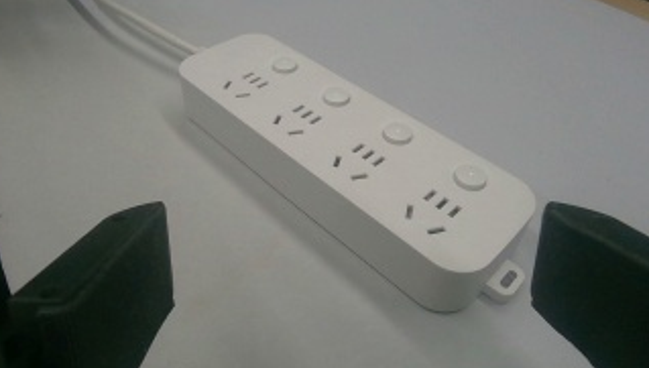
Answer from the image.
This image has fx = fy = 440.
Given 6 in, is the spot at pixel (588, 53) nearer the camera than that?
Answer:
no
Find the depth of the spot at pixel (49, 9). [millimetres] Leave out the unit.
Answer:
357
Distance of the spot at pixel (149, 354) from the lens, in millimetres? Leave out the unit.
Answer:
168
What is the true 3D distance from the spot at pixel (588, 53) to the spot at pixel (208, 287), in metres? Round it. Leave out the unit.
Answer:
0.34
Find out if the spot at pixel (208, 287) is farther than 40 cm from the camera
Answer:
no
